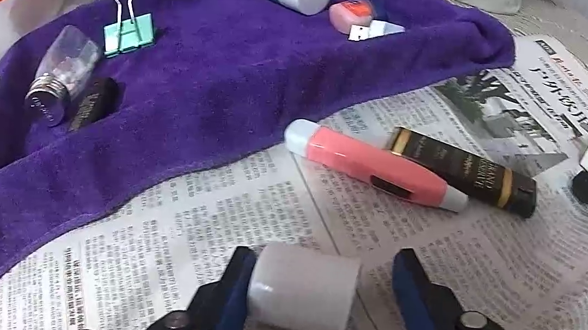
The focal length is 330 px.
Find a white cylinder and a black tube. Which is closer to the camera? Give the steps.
White cylinder: pixel (304, 299), depth ~ 9.5 cm
Black tube: pixel (466, 172), depth ~ 14.5 cm
Compare the depths: 9.5 < 14.5
Closer to the camera: white cylinder
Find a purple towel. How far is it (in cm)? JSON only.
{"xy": [221, 87], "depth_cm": 13.6}
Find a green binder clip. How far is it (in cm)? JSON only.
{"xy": [129, 30], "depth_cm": 21.3}
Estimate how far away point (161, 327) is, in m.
0.070
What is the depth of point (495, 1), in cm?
29.4
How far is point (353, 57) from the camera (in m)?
0.159
